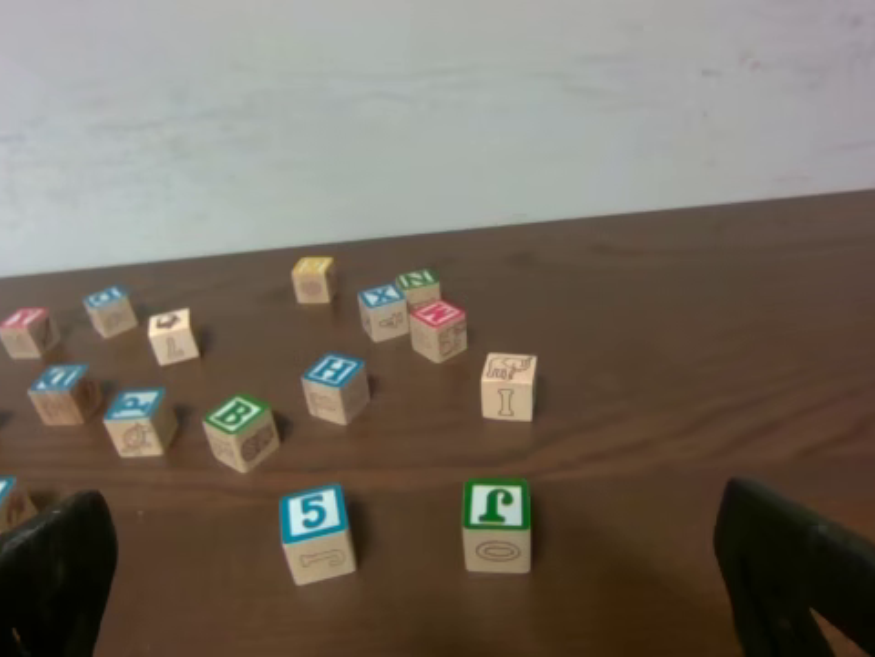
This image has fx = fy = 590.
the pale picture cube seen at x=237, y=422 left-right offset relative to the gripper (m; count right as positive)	-0.097
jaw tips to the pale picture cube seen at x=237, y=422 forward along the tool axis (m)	0.212
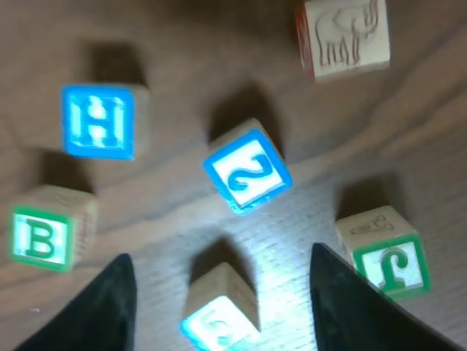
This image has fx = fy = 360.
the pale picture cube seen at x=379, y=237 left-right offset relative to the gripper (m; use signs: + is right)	+0.075
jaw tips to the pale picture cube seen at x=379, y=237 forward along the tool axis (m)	0.059
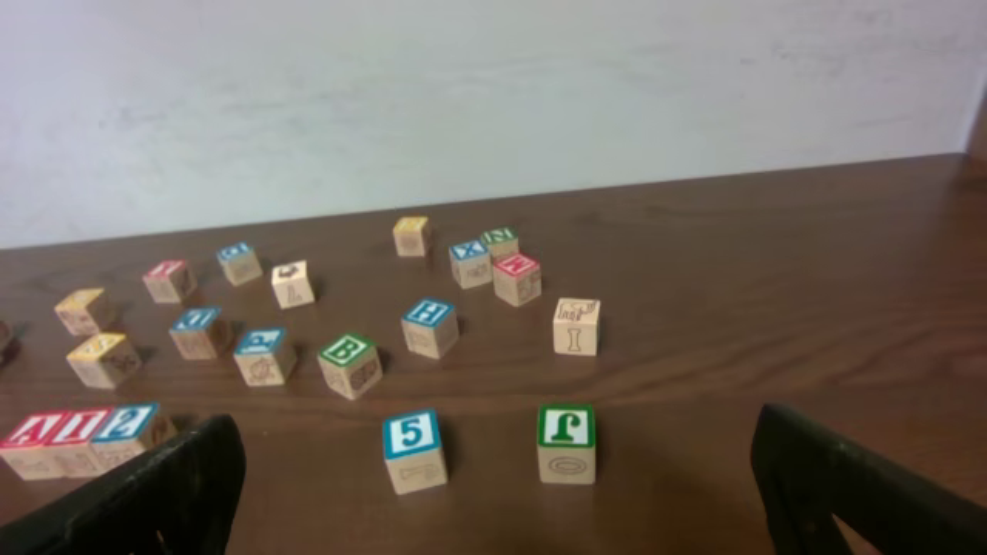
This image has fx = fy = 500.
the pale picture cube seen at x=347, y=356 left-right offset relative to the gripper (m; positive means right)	-0.097
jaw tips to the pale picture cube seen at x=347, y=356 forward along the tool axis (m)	0.212
